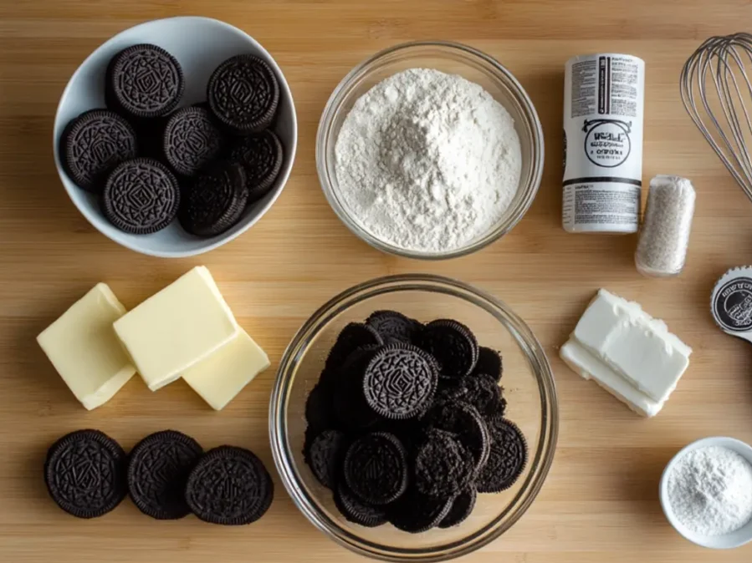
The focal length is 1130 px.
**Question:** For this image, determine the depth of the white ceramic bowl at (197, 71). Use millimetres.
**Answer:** about 653mm

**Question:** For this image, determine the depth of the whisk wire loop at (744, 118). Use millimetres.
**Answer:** about 682mm

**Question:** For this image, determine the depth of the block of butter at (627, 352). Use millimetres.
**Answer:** about 652mm

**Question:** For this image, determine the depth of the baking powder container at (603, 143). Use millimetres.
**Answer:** about 641mm

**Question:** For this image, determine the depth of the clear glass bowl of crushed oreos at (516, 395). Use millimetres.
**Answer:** about 631mm

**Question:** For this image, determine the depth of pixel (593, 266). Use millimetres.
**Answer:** about 675mm

